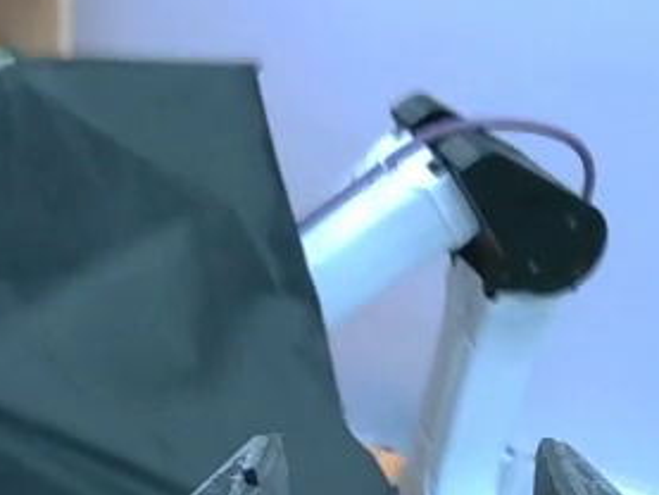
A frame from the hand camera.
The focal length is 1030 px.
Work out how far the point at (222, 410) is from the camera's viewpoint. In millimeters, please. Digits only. 323
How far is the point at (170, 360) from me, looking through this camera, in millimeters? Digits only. 334
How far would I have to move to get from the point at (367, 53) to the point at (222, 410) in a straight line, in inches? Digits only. 26.1
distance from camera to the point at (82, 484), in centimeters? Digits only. 27.7
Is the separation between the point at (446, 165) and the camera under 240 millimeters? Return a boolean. False
